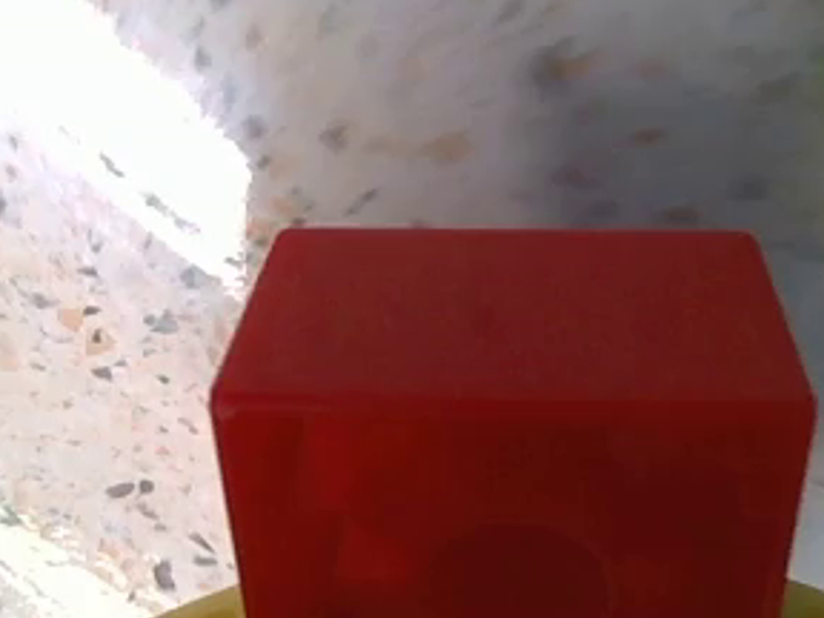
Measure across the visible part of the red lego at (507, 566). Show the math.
Real size ≈ 3.0 cm
Endpoints: (241, 566), (785, 566)
Size in the image = 785 − 241 = 544 px
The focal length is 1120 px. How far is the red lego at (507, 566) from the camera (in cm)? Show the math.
Distance from the camera = focal length × real size / size in the image = 1120 × 3.0 / 544 = 6.2 cm
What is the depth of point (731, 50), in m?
0.09
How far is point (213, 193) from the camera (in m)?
0.10
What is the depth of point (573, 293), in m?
0.07
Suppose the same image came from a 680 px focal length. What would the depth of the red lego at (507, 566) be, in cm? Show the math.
Distance from the camera = focal length × real size / size in the image = 680 × 3.0 / 544 = 3.8 cm
